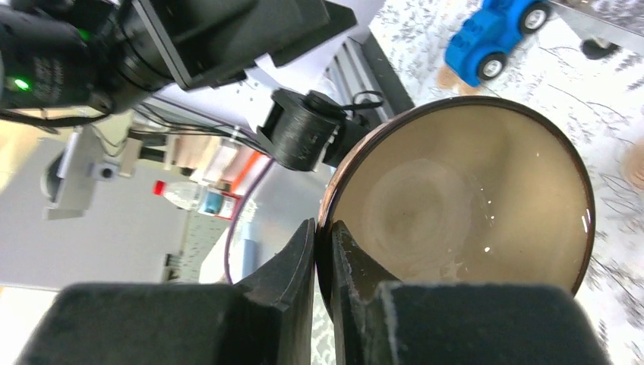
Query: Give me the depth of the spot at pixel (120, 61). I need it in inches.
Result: 8.9
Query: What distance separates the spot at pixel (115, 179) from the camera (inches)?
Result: 29.2
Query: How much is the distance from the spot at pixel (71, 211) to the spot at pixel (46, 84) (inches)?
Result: 21.3
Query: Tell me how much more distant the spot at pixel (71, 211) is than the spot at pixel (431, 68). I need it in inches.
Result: 8.9
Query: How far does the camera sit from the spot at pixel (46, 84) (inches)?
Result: 7.6
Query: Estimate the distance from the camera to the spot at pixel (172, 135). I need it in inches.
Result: 28.5
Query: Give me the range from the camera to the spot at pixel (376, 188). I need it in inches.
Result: 7.0
